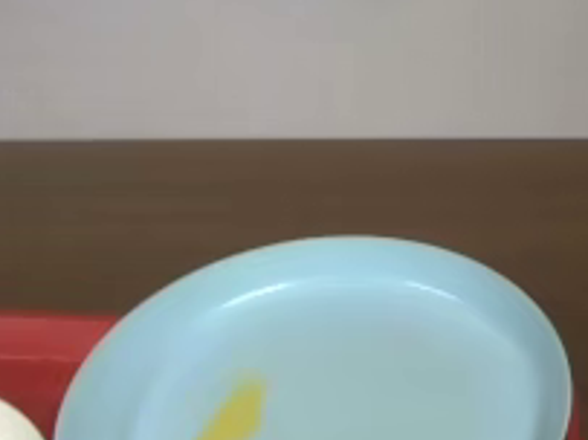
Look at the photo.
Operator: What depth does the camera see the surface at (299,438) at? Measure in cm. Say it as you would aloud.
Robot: thirty-six centimetres
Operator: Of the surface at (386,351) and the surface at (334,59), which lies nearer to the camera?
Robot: the surface at (386,351)
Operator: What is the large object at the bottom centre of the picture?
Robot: It is a light blue plate.
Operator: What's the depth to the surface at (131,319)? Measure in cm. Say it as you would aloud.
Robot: forty centimetres
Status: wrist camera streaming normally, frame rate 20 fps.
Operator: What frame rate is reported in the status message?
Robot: The reported frame rate is 20 fps.
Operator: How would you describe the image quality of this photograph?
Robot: Somewhat blurry and low in resolution.
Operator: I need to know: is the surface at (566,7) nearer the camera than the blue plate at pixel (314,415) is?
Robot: no
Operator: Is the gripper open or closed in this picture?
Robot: This cannot be determined, because no gripper fingers are clearly visible.
